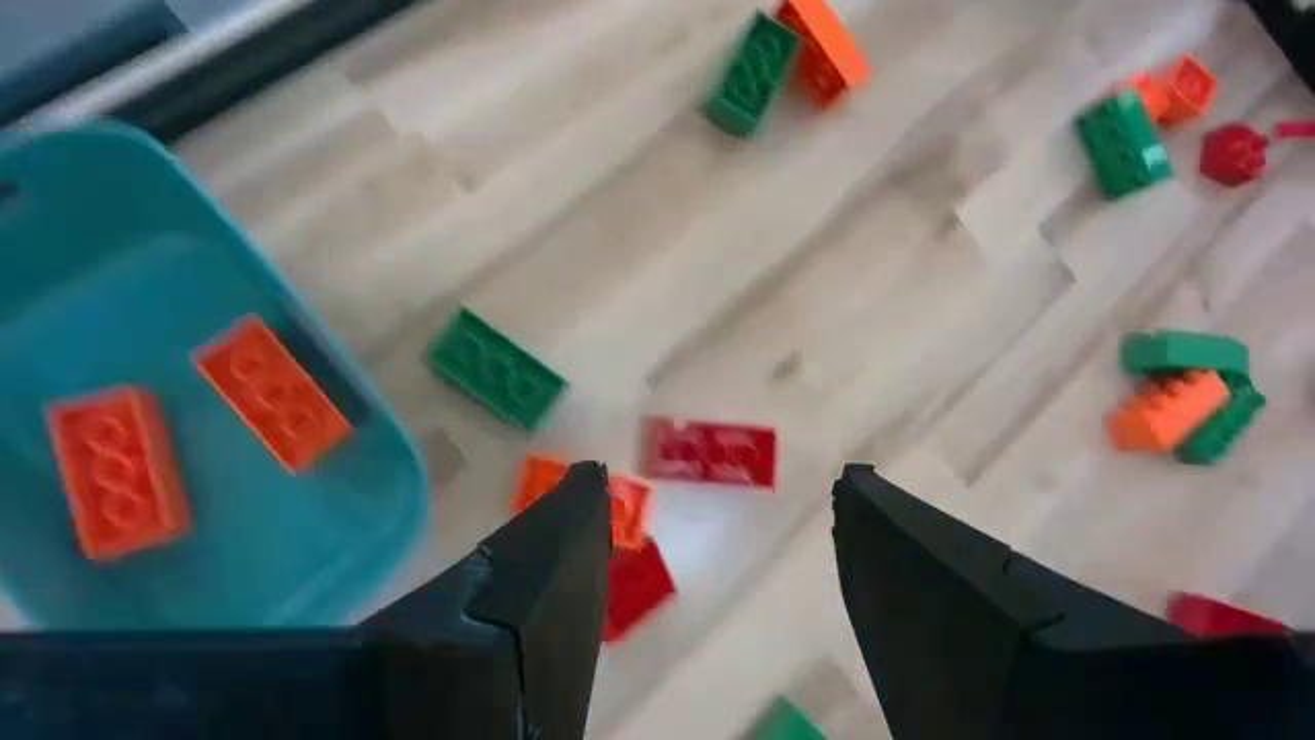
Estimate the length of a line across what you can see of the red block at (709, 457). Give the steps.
Real span ≈ 3.0 cm
Edge pixels: (707, 481), (712, 422)
Span in pixels = √((712 − 707)² + (481 − 422)²) = 59 px
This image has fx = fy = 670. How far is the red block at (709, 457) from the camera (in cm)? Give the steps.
Distance = focal length × real span / span in pixels = 670 × 3.0 / 59 = 34.1 cm
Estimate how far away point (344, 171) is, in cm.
33.3
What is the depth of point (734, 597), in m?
0.353
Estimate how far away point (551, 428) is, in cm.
34.2
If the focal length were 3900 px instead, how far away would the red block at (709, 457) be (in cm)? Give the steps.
Distance = focal length × real span / span in pixels = 3900 × 3.0 / 59 = 198.3 cm
